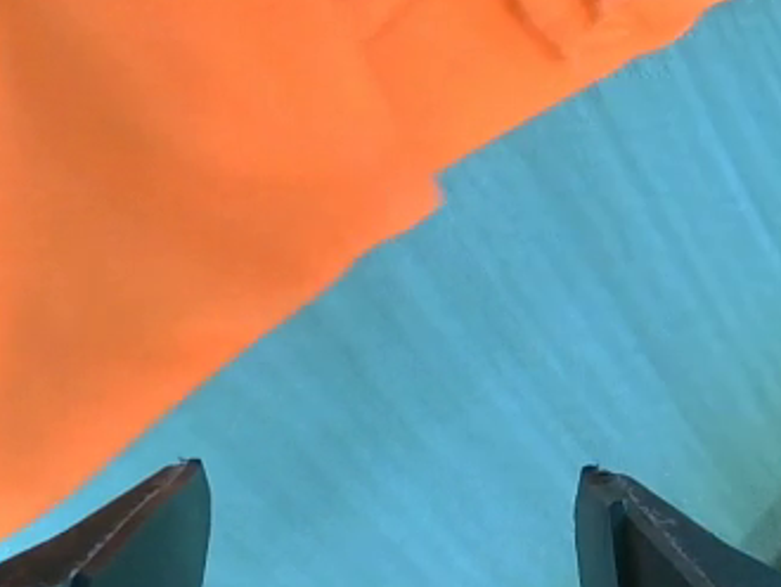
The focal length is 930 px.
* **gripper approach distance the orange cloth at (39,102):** 9.3 cm
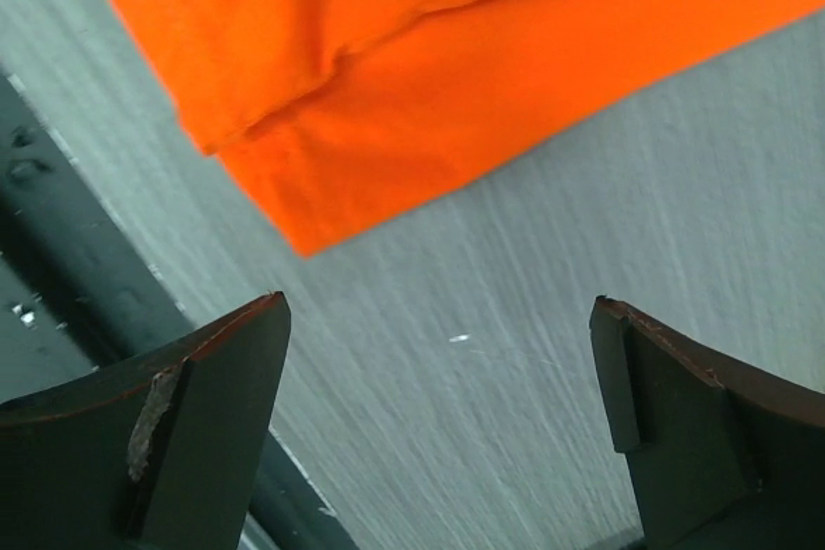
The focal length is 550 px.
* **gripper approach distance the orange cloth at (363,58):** 8.6 cm
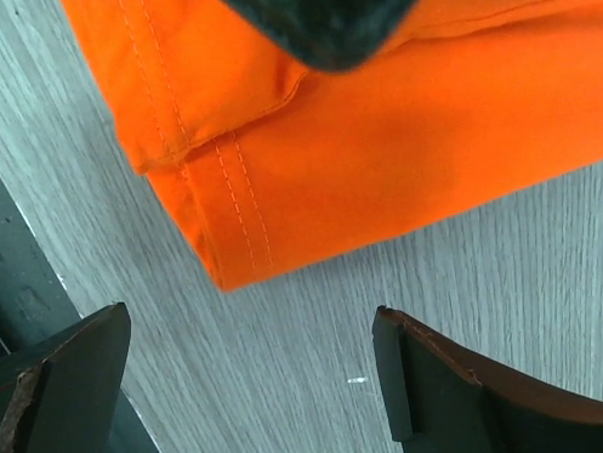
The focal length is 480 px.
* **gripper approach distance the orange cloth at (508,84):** 5.0 cm
